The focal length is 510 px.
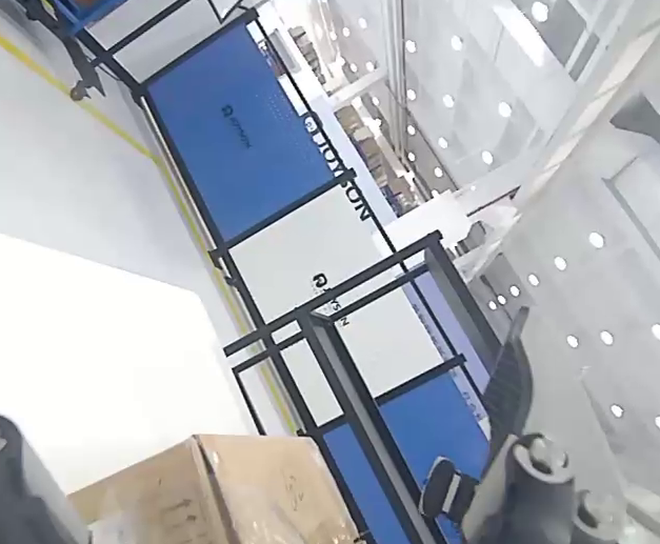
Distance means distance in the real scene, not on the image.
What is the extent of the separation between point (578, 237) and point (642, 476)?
9.594 feet

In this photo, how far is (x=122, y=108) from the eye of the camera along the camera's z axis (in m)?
3.32

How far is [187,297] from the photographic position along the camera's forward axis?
35.20 inches

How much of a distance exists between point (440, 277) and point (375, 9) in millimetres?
4759

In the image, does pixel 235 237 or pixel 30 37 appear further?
pixel 235 237

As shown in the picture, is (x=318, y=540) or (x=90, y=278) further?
(x=90, y=278)

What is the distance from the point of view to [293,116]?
350.4cm

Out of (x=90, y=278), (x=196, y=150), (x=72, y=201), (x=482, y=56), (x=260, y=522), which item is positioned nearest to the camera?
(x=260, y=522)

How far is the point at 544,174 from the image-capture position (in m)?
5.21

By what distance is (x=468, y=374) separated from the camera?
3.12 m

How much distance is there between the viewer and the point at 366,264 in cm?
322.7

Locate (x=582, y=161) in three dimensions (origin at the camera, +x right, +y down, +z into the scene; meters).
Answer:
(2.596, -1.136, 5.486)

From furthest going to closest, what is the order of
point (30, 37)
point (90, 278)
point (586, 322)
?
point (586, 322) → point (30, 37) → point (90, 278)

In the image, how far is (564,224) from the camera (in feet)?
19.21

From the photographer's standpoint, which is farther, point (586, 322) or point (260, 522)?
point (586, 322)

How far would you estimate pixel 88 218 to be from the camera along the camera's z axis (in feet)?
6.98

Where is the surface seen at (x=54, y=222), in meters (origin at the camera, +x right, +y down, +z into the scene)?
(-1.057, -0.193, 1.835)

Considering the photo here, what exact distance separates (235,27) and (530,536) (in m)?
4.11

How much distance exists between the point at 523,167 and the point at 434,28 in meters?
1.68

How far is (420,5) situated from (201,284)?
3937 millimetres

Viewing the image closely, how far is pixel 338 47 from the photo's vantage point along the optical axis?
530.5 centimetres

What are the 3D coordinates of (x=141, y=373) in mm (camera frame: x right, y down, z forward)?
(-235, 126, 606)

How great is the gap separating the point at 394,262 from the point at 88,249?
4.652 feet
